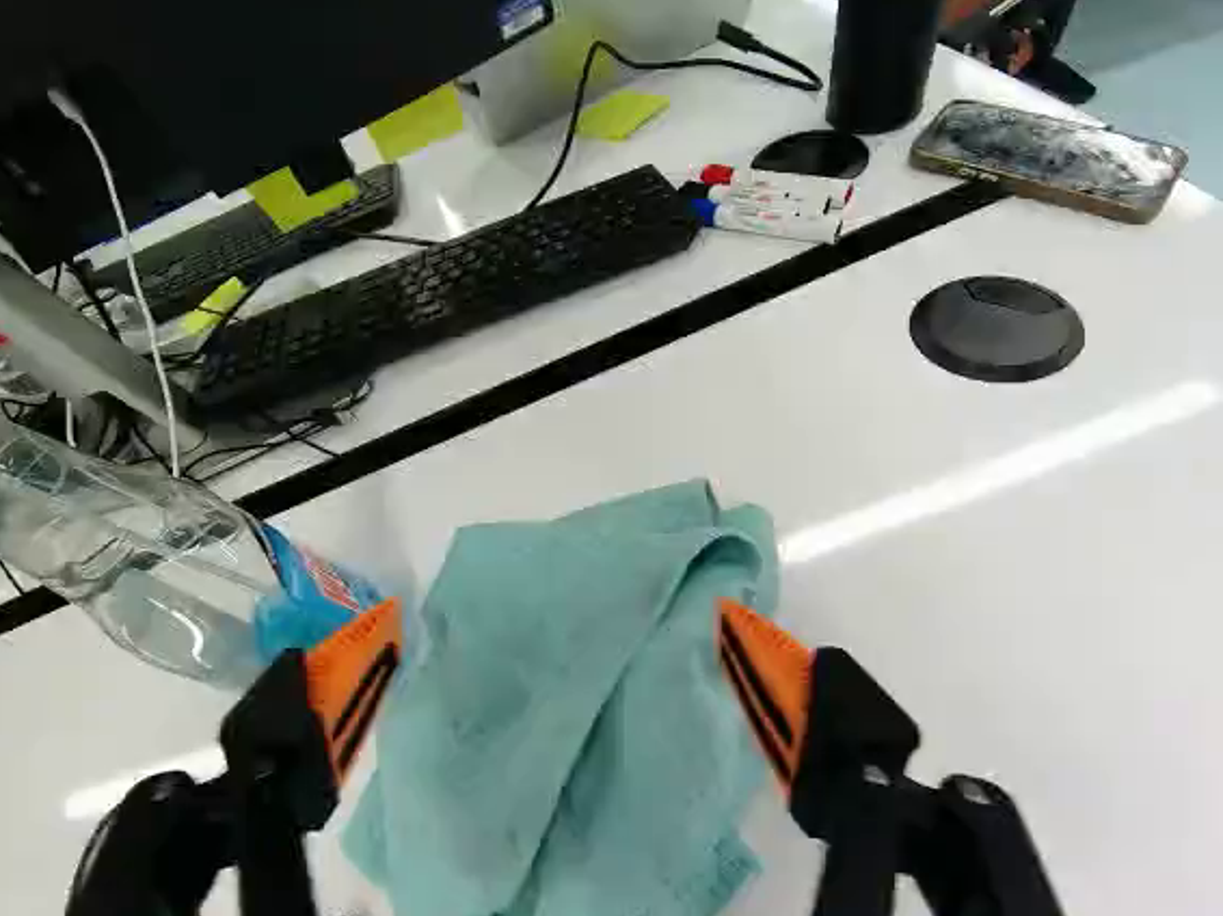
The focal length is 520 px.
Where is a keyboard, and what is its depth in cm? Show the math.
Pixel: (454, 275)
Edges: (187, 393), (683, 202)
Span in the image = √((683 − 187)² + (393 − 202)²) = 532 px
Real span ≈ 43.9 cm
Depth = focal length × real span / span in the image = 520 × 43.9 / 532 = 42.9 cm
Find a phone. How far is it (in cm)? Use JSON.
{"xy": [1051, 160], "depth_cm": 34.8}
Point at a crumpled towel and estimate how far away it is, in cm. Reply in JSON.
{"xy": [575, 731], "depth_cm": 21.3}
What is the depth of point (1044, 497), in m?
0.259
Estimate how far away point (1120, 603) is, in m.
0.228
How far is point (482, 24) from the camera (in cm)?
34.7
